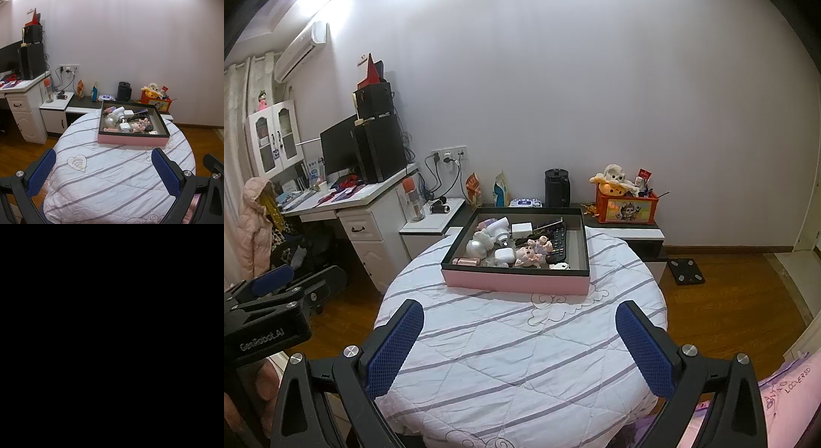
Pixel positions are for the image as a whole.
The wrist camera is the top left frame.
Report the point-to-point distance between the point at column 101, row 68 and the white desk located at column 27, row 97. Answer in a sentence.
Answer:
The white desk located at column 27, row 97 lies at a distance from the point at column 101, row 68 of about 85 centimeters.
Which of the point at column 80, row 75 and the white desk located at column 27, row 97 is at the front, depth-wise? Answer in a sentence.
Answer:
Of the point at column 80, row 75 and the white desk located at column 27, row 97, the one in front from the camera's view is the white desk located at column 27, row 97.
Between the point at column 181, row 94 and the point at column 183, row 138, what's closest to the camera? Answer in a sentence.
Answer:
Out of the point at column 181, row 94 and the point at column 183, row 138, closest to the camera is the point at column 183, row 138.
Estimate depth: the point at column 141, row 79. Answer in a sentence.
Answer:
From the viewpoint of this photo, the point at column 141, row 79 is 133 centimeters away.
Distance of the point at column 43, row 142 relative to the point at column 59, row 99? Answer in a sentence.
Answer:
A straight line from the point at column 59, row 99 to the point at column 43, row 142 would be 56 centimeters long.
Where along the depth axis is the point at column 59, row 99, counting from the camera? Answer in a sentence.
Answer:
Relative to the camera, the point at column 59, row 99 sits at a depth of 121 centimeters.
